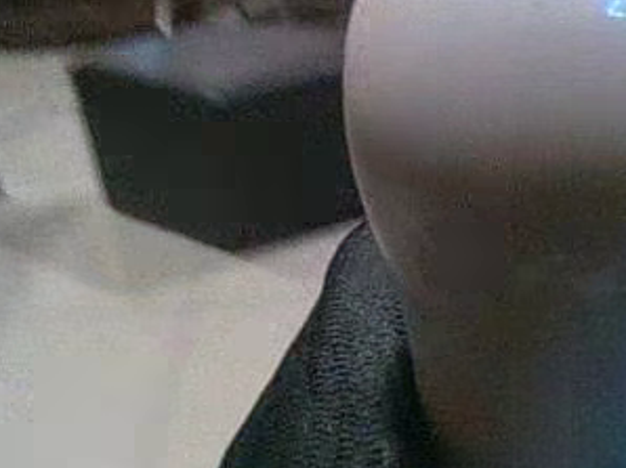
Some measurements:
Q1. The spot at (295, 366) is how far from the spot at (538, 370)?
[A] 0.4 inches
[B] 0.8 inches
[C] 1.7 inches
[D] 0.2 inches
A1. [B]

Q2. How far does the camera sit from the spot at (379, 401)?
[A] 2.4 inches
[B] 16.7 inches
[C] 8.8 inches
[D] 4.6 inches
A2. [A]

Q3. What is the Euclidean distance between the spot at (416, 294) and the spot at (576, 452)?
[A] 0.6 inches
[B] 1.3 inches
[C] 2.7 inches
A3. [A]

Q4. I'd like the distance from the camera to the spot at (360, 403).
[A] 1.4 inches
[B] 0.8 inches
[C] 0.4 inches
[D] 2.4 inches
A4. [D]

